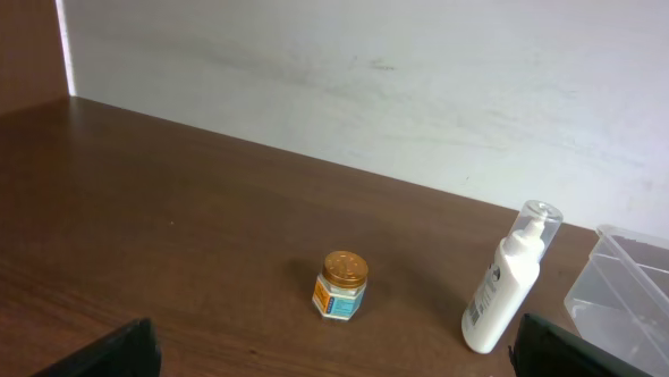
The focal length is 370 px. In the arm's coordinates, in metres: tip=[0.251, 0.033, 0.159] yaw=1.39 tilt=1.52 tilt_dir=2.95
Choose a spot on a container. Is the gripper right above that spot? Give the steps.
Container: pixel (632, 302)
Spot straight below the gripper: below the image
Gap right in the image: about 0.273 m
Gap up in the image: about 0.163 m
Image right, in the arm's axes = (cos(yaw), sin(yaw)) = (cos(1.39), sin(1.39)) = (0.180, 0.984)
Image up, in the arm's axes = (-sin(yaw), cos(yaw)) = (-0.984, 0.180)
Move = gap right * image right + gap up * image up = 0.273 * (0.180, 0.984) + 0.163 * (-0.984, 0.180) = (-0.111, 0.298) m
Target = tip + move = (0.251, 0.033) + (-0.111, 0.298) = (0.140, 0.331) m
Length of the move = sqrt((-0.111)^2 + 0.298^2) = 0.318 m
Lined up (within 0.02 m)? 0.318 >= 0.02, so no
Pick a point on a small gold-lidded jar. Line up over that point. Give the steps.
Small gold-lidded jar: pixel (340, 287)
Spot straight below the gripper: below the image
Gap right in the image: about 0.029 m
Gap up in the image: about 0.165 m
Image right, in the arm's axes = (cos(yaw), sin(yaw)) = (cos(1.39), sin(1.39)) = (0.180, 0.984)
Image up, in the arm's axes = (-sin(yaw), cos(yaw)) = (-0.984, 0.180)
Move = gap right * image right + gap up * image up = 0.029 * (0.180, 0.984) + 0.165 * (-0.984, 0.180) = (-0.157, 0.058) m
Target = tip + move = (0.251, 0.033) + (-0.157, 0.058) = (0.094, 0.091) m
Length of the move = sqrt((-0.157)^2 + 0.058^2) = 0.167 m
Lined up before the move (within 0.02 m)? 0.167 >= 0.02, so no
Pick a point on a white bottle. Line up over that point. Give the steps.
White bottle: pixel (511, 274)
Spot straight below the gripper: below the image
Gap right in the image: about 0.152 m
Gap up in the image: about 0.153 m
Image right, in the arm's axes = (cos(yaw), sin(yaw)) = (cos(1.39), sin(1.39)) = (0.180, 0.984)
Image up, in the arm's axes = (-sin(yaw), cos(yaw)) = (-0.984, 0.180)
Move = gap right * image right + gap up * image up = 0.152 * (0.180, 0.984) + 0.153 * (-0.984, 0.180) = (-0.123, 0.177) m
Target = tip + move = (0.251, 0.033) + (-0.123, 0.177) = (0.128, 0.210) m
Length of the move = sqrt((-0.123)^2 + 0.177^2) = 0.216 m
Lined up before the move (within 0.02 m)? 0.216 >= 0.02, so no
